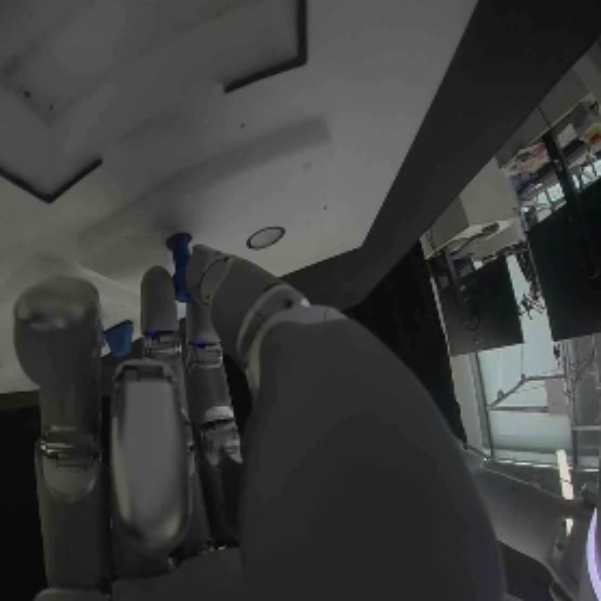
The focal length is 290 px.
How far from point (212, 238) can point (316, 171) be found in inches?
2.21

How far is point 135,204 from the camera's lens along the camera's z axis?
0.324 ft

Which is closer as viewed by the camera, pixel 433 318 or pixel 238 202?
pixel 238 202

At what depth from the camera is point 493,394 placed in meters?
2.524

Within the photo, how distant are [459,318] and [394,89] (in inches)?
63.41

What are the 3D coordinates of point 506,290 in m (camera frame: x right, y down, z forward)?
(0.962, -0.078, 1.198)

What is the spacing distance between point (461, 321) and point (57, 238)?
168.4cm

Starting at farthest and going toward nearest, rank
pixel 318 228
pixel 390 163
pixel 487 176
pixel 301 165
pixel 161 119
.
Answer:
pixel 487 176 → pixel 318 228 → pixel 390 163 → pixel 301 165 → pixel 161 119

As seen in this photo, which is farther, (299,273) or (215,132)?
(299,273)

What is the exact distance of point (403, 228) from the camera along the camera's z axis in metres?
0.269

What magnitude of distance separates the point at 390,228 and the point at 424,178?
0.242 feet

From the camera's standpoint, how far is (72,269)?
109mm

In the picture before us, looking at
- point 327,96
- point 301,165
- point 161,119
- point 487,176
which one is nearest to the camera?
point 161,119

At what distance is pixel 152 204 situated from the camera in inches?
3.98

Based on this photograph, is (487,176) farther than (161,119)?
Yes

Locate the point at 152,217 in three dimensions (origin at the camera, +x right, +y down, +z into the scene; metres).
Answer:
(-0.056, -0.028, 0.104)

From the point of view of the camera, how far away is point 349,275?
1.232 ft

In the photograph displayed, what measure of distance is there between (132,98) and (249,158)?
0.191ft

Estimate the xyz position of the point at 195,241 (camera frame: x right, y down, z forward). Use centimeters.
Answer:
(-5.0, -2.4, 13.5)

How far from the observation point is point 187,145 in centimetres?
8.9

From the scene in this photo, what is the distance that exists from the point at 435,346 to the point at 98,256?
1396mm

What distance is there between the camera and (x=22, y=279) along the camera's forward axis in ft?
0.305

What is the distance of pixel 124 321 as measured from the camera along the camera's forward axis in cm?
18.1
